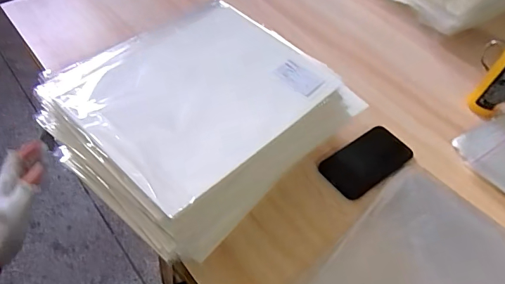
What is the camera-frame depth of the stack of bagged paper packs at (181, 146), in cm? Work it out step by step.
Edges: (101, 199), (277, 33)
Real size across the line of sight ≈ 32.6 cm
Size in the image = √((277 − 101)² + (199 − 33)²) = 242 px
Focal length ≈ 410 px
Distance from the camera = focal length × real size ÷ size in the image = 410 × 32.6 ÷ 242 = 55.2 cm
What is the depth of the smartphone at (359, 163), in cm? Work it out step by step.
Edges: (332, 185), (398, 138)
Real size across the line of sight ≈ 12.5 cm
Size in the image = √((398 − 332)² + (185 − 138)²) = 81 px
Distance from the camera = focal length × real size ÷ size in the image = 410 × 12.5 ÷ 81 = 63.3 cm
